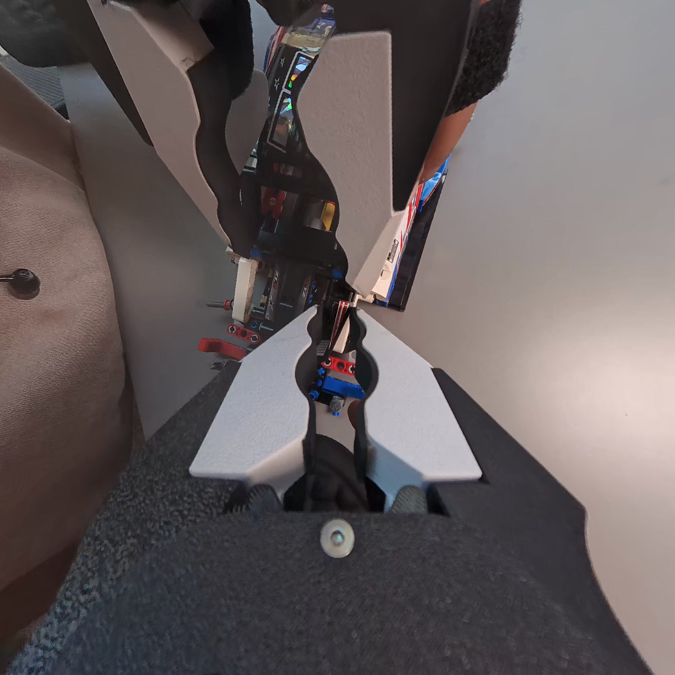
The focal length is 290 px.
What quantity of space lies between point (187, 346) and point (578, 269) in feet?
0.888

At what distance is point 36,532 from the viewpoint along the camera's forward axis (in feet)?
0.540

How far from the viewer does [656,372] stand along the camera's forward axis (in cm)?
17.0

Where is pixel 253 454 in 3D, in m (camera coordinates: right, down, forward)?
(-0.019, 0.027, 0.067)

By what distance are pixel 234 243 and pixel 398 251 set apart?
0.085 metres

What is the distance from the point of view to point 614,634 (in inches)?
1.68

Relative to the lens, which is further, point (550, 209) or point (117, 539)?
point (550, 209)

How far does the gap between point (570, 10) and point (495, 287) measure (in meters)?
0.183

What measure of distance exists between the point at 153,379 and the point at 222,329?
0.068m

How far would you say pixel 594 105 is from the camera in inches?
7.05

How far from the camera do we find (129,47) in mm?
76

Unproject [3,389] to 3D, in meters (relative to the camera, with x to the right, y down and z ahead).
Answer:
(-0.175, 0.027, 0.152)

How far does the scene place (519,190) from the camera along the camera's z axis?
7.28 inches

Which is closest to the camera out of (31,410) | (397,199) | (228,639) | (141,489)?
(228,639)

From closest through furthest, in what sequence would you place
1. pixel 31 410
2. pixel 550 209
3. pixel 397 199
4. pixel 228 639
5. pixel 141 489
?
pixel 228 639 → pixel 141 489 → pixel 397 199 → pixel 31 410 → pixel 550 209

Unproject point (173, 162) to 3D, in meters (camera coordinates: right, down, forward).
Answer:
(-0.060, -0.064, 0.105)

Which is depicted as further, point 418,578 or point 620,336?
point 620,336

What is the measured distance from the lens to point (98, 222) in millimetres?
233

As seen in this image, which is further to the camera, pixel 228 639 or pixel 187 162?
pixel 187 162

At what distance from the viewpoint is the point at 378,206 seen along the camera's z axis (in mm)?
88

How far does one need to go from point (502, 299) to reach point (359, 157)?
0.489 ft

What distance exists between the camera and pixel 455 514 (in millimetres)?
56

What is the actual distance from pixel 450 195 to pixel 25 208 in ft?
0.897
